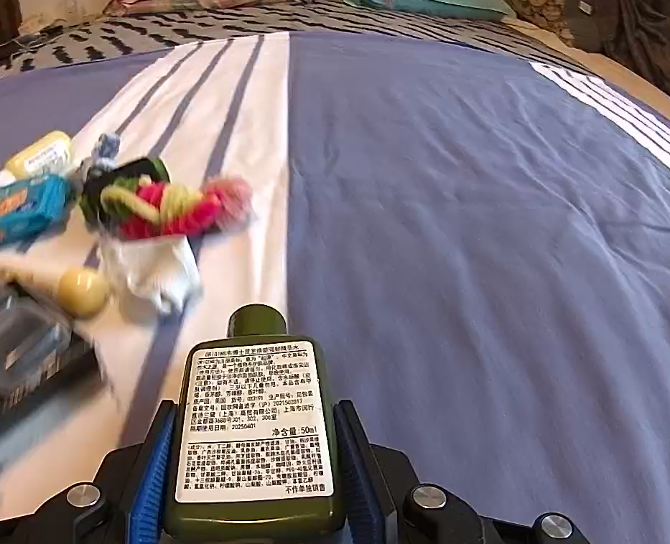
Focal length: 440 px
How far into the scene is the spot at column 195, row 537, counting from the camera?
About 7.8 centimeters
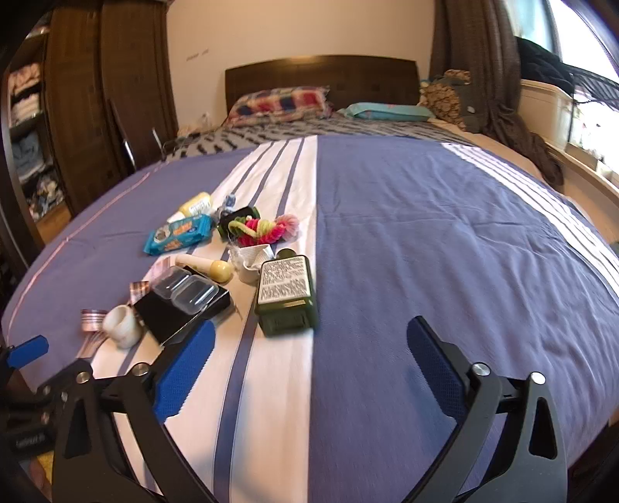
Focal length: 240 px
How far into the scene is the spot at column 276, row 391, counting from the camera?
About 12.7 centimeters
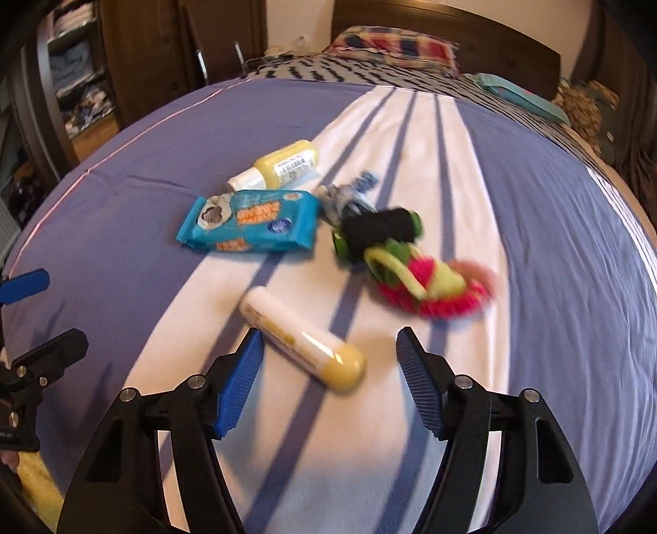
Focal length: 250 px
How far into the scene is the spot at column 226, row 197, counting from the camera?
About 16.7 centimeters
